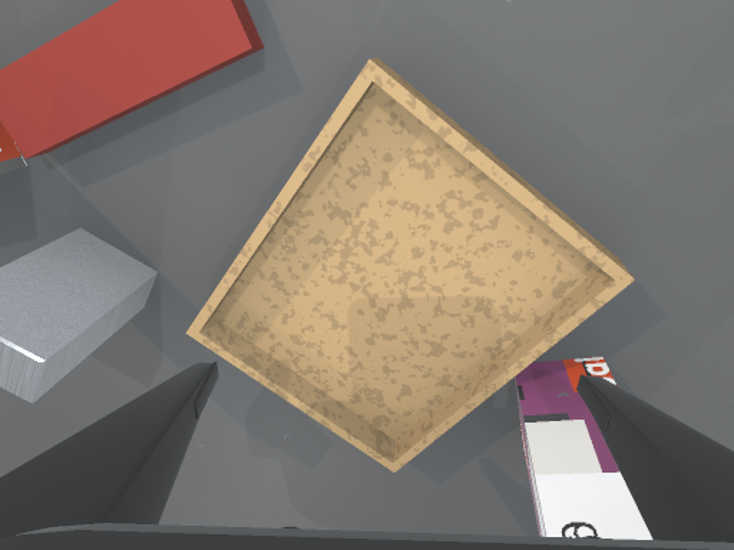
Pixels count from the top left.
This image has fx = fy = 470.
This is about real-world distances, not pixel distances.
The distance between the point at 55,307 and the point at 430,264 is 5 in.
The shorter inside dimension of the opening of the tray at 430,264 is 4 in.
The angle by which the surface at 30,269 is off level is 90 deg.
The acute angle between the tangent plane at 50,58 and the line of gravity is 90 deg.
